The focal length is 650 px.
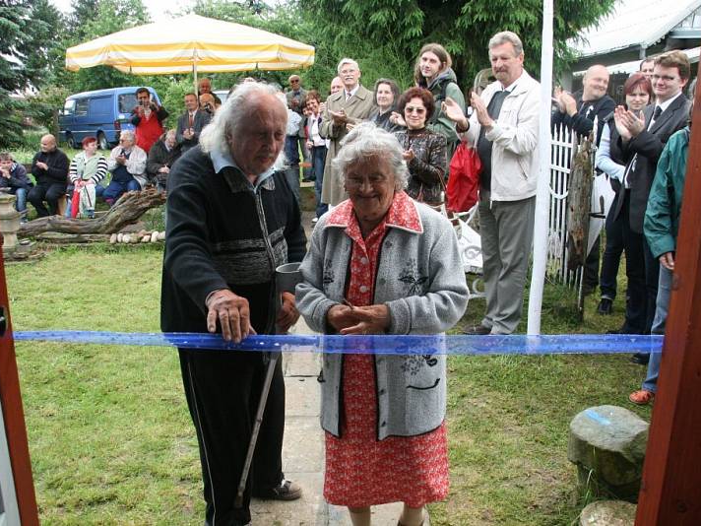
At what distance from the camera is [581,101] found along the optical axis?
6995 mm

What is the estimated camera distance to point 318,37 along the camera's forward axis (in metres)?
14.3

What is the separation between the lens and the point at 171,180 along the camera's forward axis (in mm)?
2615

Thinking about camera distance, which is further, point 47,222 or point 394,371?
point 47,222

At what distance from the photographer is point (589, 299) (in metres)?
6.52

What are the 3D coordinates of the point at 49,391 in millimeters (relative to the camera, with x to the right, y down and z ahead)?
(-2179, 931, 4759)

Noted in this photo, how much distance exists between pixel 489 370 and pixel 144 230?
23.0ft

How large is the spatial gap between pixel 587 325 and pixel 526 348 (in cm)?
363

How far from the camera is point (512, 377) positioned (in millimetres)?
4745

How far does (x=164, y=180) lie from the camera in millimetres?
10902

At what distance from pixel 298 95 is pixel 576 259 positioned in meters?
8.44

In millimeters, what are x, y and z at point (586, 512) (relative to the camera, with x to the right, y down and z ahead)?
(1025, 1084, 2810)

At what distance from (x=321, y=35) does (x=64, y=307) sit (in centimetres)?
911

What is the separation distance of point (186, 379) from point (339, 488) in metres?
0.79

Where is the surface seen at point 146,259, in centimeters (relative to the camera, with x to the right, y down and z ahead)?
(-280, -5, 897)

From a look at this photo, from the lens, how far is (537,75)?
531 inches

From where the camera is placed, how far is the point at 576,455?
3.10 metres

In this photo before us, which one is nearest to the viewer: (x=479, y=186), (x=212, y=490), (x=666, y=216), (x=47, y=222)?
(x=212, y=490)

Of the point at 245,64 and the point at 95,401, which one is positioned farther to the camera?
the point at 245,64

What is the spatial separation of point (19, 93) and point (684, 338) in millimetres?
22251

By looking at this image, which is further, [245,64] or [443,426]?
[245,64]

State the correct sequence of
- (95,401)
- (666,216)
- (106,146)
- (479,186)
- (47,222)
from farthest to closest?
1. (106,146)
2. (47,222)
3. (479,186)
4. (95,401)
5. (666,216)

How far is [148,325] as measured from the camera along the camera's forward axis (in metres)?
6.22
